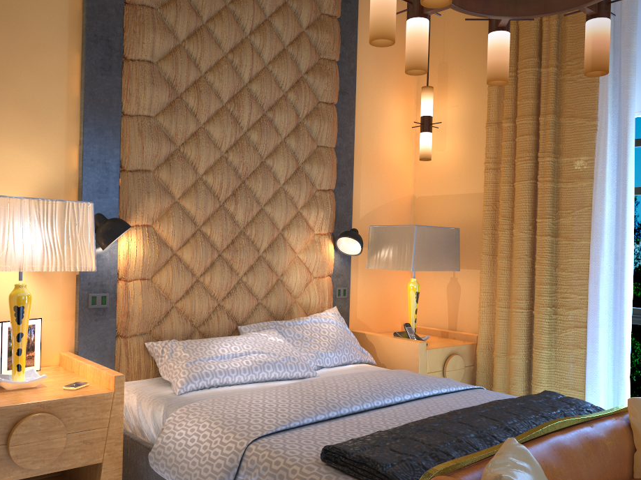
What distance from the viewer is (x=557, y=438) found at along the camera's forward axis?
2200 millimetres

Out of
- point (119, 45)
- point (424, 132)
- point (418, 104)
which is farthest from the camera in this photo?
point (418, 104)

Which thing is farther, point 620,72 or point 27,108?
point 620,72

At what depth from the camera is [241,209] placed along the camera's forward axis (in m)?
3.72

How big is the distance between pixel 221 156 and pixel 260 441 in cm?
188

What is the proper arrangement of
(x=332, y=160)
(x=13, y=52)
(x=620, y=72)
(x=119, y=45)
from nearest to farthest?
1. (x=13, y=52)
2. (x=119, y=45)
3. (x=620, y=72)
4. (x=332, y=160)

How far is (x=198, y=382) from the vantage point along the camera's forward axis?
3.01 metres

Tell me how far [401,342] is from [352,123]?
1561mm

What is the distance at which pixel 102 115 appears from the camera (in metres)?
3.21

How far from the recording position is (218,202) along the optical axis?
364 centimetres

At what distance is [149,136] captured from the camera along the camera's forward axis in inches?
131

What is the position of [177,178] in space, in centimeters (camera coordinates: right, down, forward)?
(-79, -34, 344)

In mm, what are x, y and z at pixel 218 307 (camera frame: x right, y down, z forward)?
(-599, 398, 3643)

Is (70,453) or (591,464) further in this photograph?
(70,453)

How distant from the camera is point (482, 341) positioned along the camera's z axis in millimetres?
4119

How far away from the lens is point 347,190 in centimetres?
434

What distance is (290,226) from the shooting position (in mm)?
3978

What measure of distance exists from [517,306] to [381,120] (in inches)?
67.0

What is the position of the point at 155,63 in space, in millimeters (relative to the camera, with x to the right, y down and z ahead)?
(-898, -962, 3395)

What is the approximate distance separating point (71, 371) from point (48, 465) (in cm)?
63

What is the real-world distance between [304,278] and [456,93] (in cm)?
182

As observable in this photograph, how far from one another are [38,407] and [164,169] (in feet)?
4.82

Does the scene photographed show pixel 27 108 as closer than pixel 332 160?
Yes
